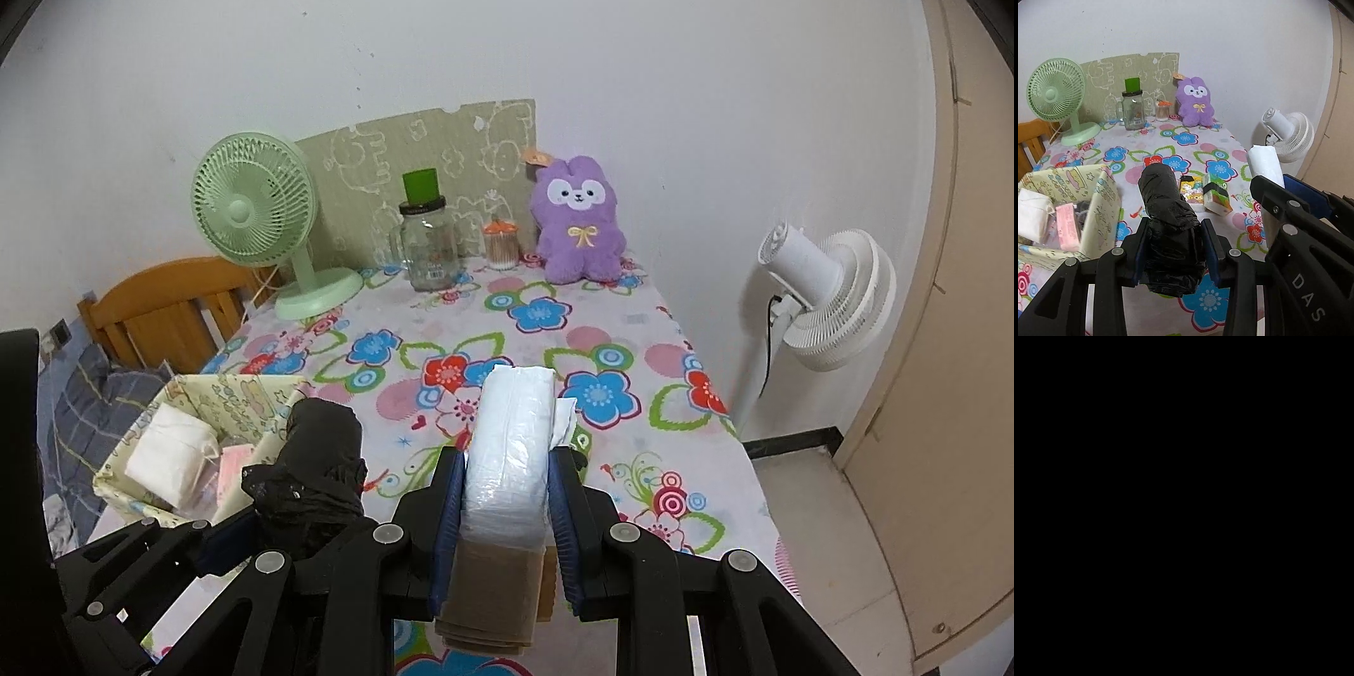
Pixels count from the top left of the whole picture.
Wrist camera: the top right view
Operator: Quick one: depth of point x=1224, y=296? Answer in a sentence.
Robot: Seen from the camera, point x=1224, y=296 lies at a depth of 0.163 m.
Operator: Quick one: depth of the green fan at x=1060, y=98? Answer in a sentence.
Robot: Seen from the camera, the green fan at x=1060, y=98 lies at a depth of 0.320 m.
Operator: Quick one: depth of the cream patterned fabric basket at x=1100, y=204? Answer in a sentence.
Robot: Seen from the camera, the cream patterned fabric basket at x=1100, y=204 lies at a depth of 0.177 m.
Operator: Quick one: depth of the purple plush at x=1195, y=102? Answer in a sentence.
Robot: Seen from the camera, the purple plush at x=1195, y=102 lies at a depth of 0.549 m.
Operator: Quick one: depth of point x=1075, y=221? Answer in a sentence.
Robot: Seen from the camera, point x=1075, y=221 lies at a depth of 0.205 m.
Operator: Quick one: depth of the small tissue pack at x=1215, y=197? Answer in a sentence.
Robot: Seen from the camera, the small tissue pack at x=1215, y=197 lies at a depth of 0.261 m.
